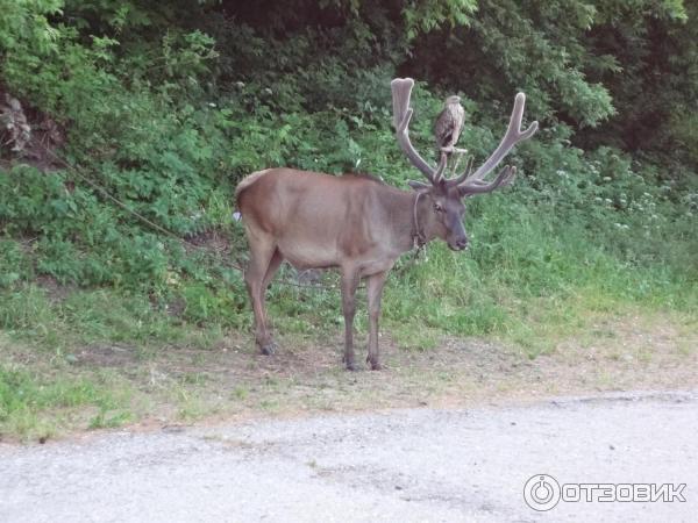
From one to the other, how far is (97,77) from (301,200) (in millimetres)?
3487

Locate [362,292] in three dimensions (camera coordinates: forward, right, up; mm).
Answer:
(11891, 145, -335)

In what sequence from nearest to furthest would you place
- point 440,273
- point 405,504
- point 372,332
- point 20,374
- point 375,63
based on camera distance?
1. point 405,504
2. point 20,374
3. point 372,332
4. point 440,273
5. point 375,63

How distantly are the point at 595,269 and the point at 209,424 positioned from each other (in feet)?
24.8

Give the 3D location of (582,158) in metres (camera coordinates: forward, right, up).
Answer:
(16.92, 3.61, 1.59)

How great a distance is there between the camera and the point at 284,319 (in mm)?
10906

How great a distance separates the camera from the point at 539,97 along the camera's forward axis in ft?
53.0

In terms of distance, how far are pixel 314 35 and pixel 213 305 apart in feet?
19.1

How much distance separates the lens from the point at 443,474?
246 inches

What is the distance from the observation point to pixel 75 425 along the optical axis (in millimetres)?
7102

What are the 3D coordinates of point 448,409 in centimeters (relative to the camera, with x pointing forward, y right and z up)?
(812, 74, -110)

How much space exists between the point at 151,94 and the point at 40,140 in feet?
5.78

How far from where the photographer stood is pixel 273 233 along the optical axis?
10000mm

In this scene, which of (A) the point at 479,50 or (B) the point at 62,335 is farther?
(A) the point at 479,50

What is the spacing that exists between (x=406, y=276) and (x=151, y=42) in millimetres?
4471

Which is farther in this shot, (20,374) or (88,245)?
(88,245)

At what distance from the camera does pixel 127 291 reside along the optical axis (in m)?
10.4

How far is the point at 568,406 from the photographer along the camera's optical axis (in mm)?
8320

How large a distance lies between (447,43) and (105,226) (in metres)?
7.06

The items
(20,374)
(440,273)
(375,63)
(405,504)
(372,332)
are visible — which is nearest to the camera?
(405,504)

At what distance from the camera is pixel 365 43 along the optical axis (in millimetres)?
15133

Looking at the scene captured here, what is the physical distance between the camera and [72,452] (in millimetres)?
6477

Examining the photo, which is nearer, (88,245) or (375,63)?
(88,245)
